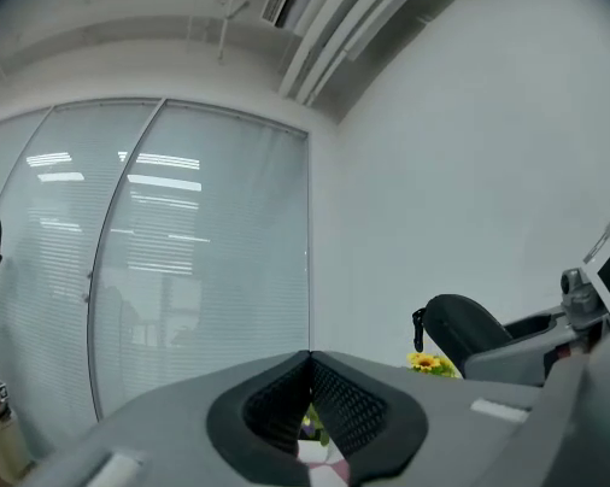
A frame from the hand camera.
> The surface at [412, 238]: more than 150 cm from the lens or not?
no
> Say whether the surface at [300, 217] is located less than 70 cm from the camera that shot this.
no
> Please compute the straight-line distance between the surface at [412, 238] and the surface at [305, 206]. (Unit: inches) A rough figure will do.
~24 in
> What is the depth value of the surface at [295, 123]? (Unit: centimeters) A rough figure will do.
Its depth is about 126 cm.
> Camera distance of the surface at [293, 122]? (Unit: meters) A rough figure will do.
The camera is 1.26 m from the surface at [293, 122].
